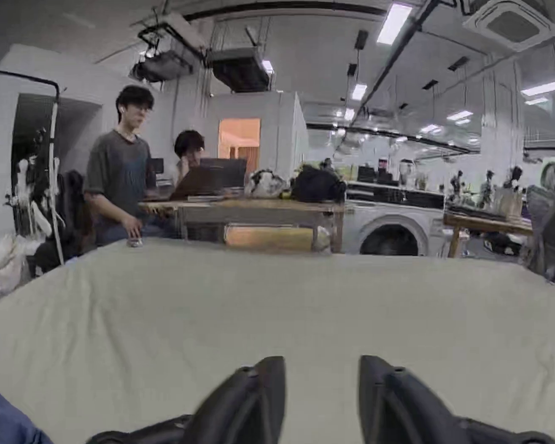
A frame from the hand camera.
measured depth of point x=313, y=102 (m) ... 7.50
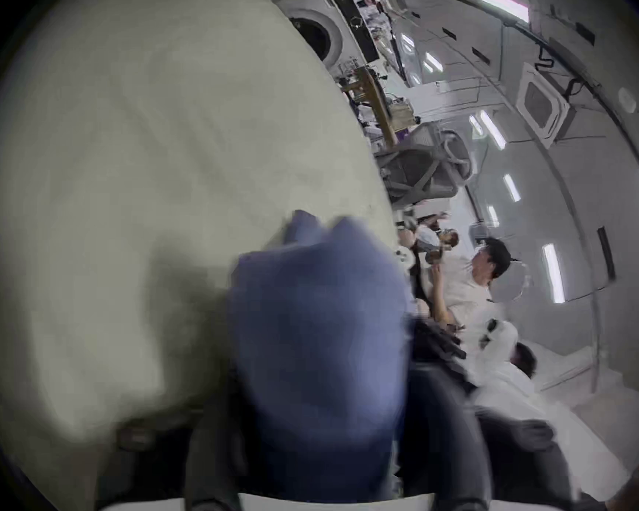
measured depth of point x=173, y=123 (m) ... 0.07
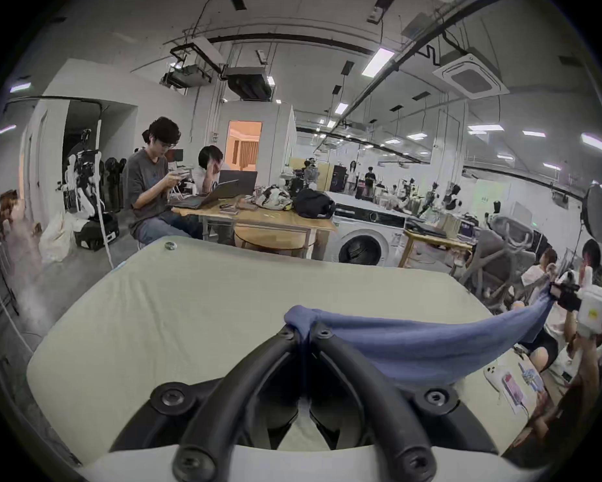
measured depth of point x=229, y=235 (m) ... 1.56
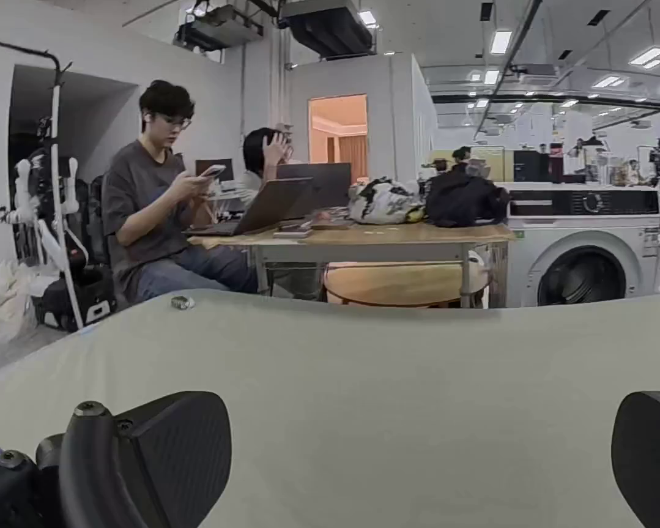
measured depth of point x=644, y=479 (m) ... 0.05
